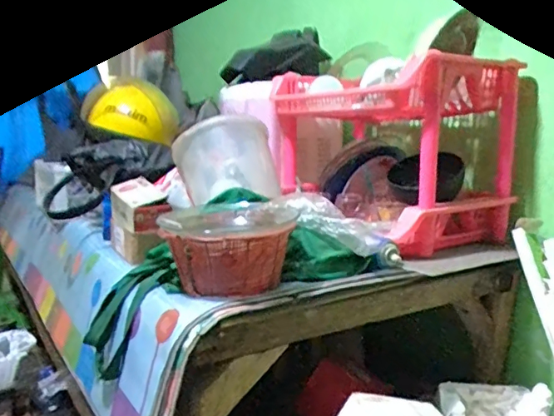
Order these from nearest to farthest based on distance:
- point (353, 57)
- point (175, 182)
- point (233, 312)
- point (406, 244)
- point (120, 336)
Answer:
1. point (233, 312)
2. point (120, 336)
3. point (406, 244)
4. point (175, 182)
5. point (353, 57)

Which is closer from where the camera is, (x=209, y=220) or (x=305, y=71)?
(x=209, y=220)

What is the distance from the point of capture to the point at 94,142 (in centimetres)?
108.3

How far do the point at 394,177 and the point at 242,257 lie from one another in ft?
1.90

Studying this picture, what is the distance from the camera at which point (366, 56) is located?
1.21 meters

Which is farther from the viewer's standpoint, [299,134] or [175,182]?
[299,134]

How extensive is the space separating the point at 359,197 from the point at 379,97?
28.6cm

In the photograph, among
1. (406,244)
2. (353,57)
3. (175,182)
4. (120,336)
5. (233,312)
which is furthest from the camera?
(353,57)

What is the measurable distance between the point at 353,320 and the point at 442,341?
38.1 cm

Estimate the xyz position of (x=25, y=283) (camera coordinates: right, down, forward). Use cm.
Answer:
(-84.8, 25.4, 170.6)

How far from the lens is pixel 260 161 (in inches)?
43.81

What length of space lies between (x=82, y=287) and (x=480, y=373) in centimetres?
84.6

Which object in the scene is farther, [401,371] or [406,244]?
[401,371]

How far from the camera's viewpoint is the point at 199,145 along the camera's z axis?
0.99 meters

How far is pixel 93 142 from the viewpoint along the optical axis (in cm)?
108.2

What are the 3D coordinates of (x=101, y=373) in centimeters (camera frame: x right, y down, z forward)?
(-27.9, 26.2, 80.4)

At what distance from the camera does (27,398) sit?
1.42 metres

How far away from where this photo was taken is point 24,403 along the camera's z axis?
4.674ft

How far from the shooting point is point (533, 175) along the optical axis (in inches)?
39.88

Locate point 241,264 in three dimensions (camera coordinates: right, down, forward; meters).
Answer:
(-0.048, 0.077, 0.693)

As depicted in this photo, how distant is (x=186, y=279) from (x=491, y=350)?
69.9 cm

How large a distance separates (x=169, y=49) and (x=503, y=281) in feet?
4.79

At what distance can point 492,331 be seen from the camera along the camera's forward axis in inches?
40.96
